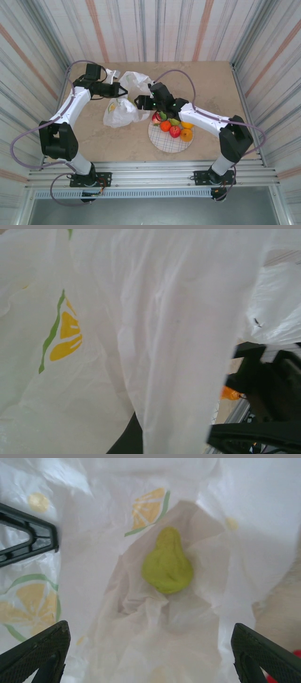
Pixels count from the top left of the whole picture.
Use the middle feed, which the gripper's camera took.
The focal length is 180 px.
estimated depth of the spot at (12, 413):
21.7cm
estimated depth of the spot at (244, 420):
53.8cm
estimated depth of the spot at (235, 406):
52.3cm
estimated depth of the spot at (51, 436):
23.3cm
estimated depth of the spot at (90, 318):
27.9cm
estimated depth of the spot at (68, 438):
24.1cm
